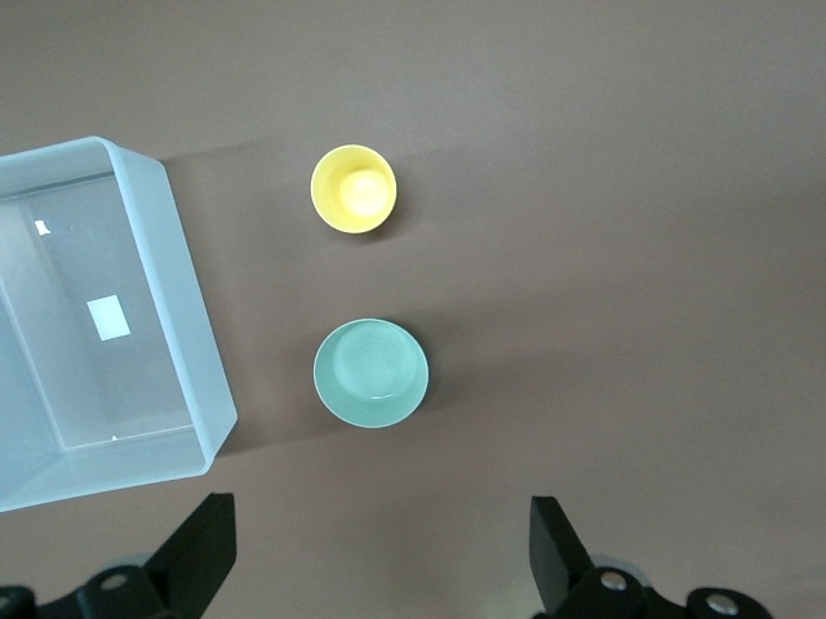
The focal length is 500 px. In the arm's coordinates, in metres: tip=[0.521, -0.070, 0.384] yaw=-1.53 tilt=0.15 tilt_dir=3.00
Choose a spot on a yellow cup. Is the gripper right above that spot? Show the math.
Yellow cup: at (354, 181)
Going straight down, the gripper lands at: (416, 286)
Offset right in the image ≈ -0.063 m
Offset up in the image ≈ 0.114 m
Image right, in the arm's axes = (cos(yaw), sin(yaw)) = (cos(-1.53), sin(-1.53)) = (0.041, -0.999)
Image up, in the arm's axes = (-sin(yaw), cos(yaw)) = (0.999, 0.041)
Move = offset right × image right + offset up × image up = -0.063 × (0.041, -0.999) + 0.114 × (0.999, 0.041) = (0.111, 0.068) m
New position = tip + move = (0.521, -0.070) + (0.111, 0.068) = (0.632, -0.002) m
Length of the move = √(0.111² + 0.068²) = 0.130 m
Lined up (within 0.02 m)? 0.130 ≥ 0.02, so no
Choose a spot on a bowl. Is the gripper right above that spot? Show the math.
Bowl: at (371, 364)
Going straight down, the gripper lands at: (416, 286)
Offset right in the image ≈ -0.054 m
Offset up in the image ≈ -0.087 m
Image right, in the arm's axes = (cos(yaw), sin(yaw)) = (cos(-1.53), sin(-1.53)) = (0.041, -0.999)
Image up, in the arm's axes = (-sin(yaw), cos(yaw)) = (0.999, 0.041)
Move = offset right × image right + offset up × image up = -0.054 × (0.041, -0.999) + (-0.087) × (0.999, 0.041) = (-0.089, 0.050) m
New position = tip + move = (0.521, -0.070) + (-0.089, 0.050) = (0.432, -0.020) m
Length of the move = √((-0.089)² + 0.050²) = 0.102 m
Lined up (within 0.02 m)? 0.102 ≥ 0.02, so no
